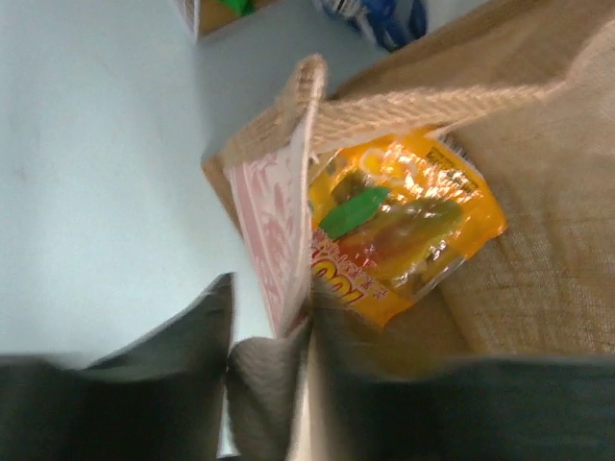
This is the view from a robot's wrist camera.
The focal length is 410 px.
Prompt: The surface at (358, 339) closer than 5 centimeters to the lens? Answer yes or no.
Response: no

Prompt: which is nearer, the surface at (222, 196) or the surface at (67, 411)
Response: the surface at (67, 411)

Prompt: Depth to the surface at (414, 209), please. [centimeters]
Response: 28.4 centimeters

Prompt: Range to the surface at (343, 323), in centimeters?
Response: 10.0 centimeters

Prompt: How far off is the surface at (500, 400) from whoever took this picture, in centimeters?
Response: 3.3 centimeters

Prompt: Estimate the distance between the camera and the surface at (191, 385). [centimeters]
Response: 5.6 centimeters

